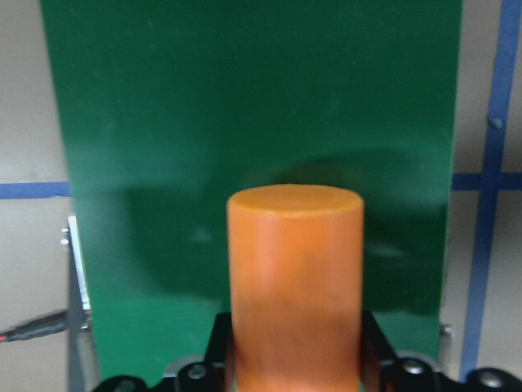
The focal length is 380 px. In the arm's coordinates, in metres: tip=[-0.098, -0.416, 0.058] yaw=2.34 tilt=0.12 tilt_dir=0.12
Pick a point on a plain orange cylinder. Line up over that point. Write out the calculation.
Plain orange cylinder: at (296, 234)
Spot straight below the gripper: (292, 333)
Offset right in the picture ≈ 0.002 m
Offset up in the picture ≈ 0.054 m
Picture right, in the arm's axes = (cos(yaw), sin(yaw)) = (cos(2.34), sin(2.34)) = (-0.696, 0.718)
Picture up, in the arm's axes = (-sin(yaw), cos(yaw)) = (-0.718, -0.696)
Move = offset right × picture right + offset up × picture up = 0.002 × (-0.696, 0.718) + 0.054 × (-0.718, -0.696) = (-0.040, -0.036) m
Goal = tip + move = (-0.098, -0.416) + (-0.040, -0.036) = (-0.138, -0.452) m
Distance to move = √((-0.040)² + (-0.036)²) = 0.054 m
Lined up before the move (within 0.02 m)? 0.054 ≥ 0.02, so no
